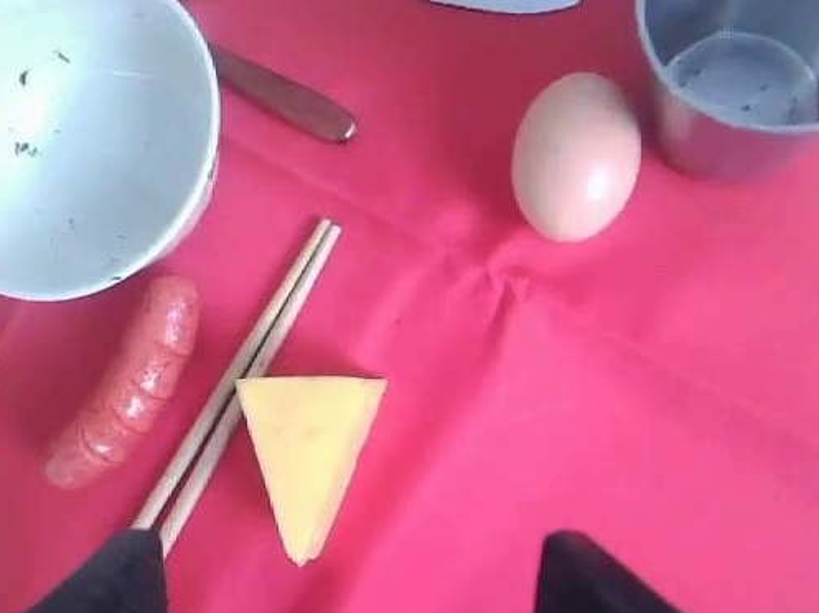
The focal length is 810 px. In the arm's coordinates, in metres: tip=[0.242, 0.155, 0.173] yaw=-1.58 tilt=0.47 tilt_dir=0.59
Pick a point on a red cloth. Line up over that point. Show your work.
Red cloth: pixel (656, 386)
Spot straight below the gripper: (476, 465)
Offset right in the picture ≈ 0.063 m
Offset up in the picture ≈ 0.031 m
Picture right, in the arm's axes = (cos(yaw), sin(yaw)) = (cos(-1.58), sin(-1.58)) = (-0.009, -1.000)
Picture up, in the arm's axes = (-sin(yaw), cos(yaw)) = (1.000, -0.009)
Move = offset right × picture right + offset up × picture up = 0.063 × (-0.009, -1.000) + 0.031 × (1.000, -0.009) = (0.030, -0.063) m
New position = tip + move = (0.242, 0.155) + (0.030, -0.063) = (0.272, 0.092) m
Distance to move = √(0.030² + (-0.063)²) = 0.070 m
Already lined up (within 0.02 m)? 0.070 ≥ 0.02, so no
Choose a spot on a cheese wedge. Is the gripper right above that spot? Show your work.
Cheese wedge: pixel (308, 421)
Spot straight below the gripper: (476, 465)
Offset right in the picture ≈ -0.055 m
Offset up in the picture ≈ 0.016 m
Picture right, in the arm's axes = (cos(yaw), sin(yaw)) = (cos(-1.58), sin(-1.58)) = (-0.009, -1.000)
Picture up, in the arm's axes = (-sin(yaw), cos(yaw)) = (1.000, -0.009)
Move = offset right × picture right + offset up × picture up = -0.055 × (-0.009, -1.000) + 0.016 × (1.000, -0.009) = (0.016, 0.055) m
New position = tip + move = (0.242, 0.155) + (0.016, 0.055) = (0.258, 0.210) m
Distance to move = √(0.016² + 0.055²) = 0.057 m
Lined up (within 0.02 m)? 0.057 ≥ 0.02, so no
